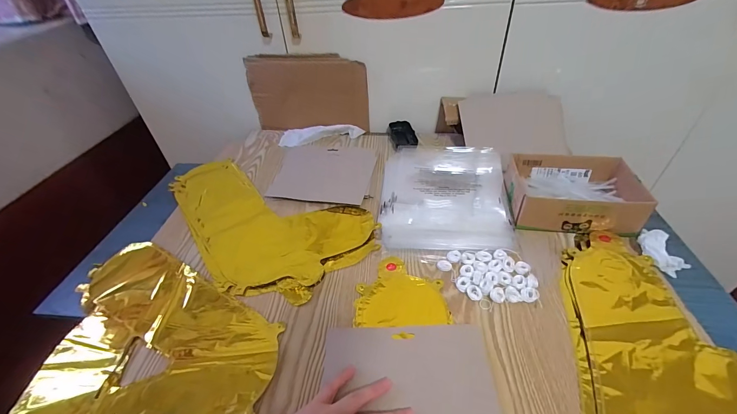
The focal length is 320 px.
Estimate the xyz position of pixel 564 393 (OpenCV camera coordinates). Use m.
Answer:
(0.213, 0.203, 0.345)

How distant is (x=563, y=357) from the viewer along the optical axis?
374mm

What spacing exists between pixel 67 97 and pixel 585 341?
1.358 meters

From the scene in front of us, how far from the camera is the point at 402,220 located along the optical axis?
54.0 centimetres

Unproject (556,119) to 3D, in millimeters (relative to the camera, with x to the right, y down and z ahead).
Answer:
(400, -187, 675)

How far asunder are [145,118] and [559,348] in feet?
3.732

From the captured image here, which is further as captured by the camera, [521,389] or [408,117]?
[408,117]

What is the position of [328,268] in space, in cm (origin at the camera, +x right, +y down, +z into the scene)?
(-6.2, 9.4, 48.4)

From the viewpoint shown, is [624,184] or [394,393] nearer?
[394,393]

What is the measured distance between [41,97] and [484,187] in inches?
45.40

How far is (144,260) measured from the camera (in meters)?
0.515

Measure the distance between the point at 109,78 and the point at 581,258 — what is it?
138.0cm

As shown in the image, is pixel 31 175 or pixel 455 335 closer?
pixel 455 335

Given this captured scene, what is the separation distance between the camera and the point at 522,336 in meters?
0.394

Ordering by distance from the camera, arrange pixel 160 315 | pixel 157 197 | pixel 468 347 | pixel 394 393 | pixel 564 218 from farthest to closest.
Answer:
1. pixel 157 197
2. pixel 564 218
3. pixel 160 315
4. pixel 468 347
5. pixel 394 393

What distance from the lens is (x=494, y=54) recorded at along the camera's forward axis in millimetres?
689

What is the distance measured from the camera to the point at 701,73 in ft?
2.484

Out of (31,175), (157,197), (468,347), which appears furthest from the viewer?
(31,175)

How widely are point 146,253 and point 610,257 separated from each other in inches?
28.38

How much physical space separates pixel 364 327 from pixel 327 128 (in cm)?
51.9

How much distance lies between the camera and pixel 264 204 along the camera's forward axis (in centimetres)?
61.0

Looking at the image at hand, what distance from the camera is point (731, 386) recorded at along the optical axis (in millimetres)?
344

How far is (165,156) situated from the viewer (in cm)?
100.3
